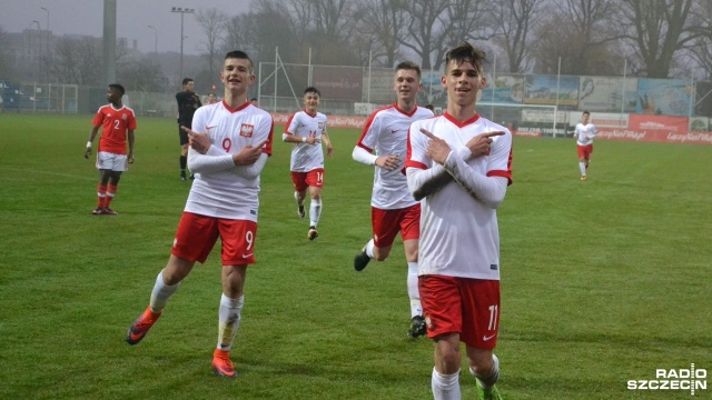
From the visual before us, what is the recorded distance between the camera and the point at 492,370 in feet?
18.1

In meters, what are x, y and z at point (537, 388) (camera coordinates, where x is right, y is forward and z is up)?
(1.29, 6.70, -1.34)

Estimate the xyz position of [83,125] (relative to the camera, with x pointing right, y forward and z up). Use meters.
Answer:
(-15.90, 55.28, 4.39)

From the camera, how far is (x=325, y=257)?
12.6 metres

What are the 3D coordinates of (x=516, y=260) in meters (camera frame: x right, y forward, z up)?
(2.16, 12.69, -0.81)

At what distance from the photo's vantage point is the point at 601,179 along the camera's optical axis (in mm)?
28312

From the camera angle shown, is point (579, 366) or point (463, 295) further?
point (579, 366)

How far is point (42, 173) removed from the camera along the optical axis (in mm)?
23328

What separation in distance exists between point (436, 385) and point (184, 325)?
11.9 ft

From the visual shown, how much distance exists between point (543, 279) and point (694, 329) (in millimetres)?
2740

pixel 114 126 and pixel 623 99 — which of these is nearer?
pixel 114 126

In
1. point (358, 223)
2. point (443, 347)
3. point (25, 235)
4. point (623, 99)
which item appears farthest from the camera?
point (623, 99)

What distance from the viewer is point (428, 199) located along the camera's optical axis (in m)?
5.47

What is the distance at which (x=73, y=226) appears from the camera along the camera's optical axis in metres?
14.8

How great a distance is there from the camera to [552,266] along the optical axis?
40.3 feet

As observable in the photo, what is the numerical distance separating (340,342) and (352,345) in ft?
0.36

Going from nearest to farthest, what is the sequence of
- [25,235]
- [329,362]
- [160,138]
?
[329,362]
[25,235]
[160,138]

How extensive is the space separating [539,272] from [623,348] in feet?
12.6

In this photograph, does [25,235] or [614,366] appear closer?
[614,366]

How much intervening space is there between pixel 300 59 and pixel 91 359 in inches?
2869

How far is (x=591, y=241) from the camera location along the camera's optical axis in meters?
14.8

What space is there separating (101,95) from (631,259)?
235 feet

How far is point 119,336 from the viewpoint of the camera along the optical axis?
7859mm
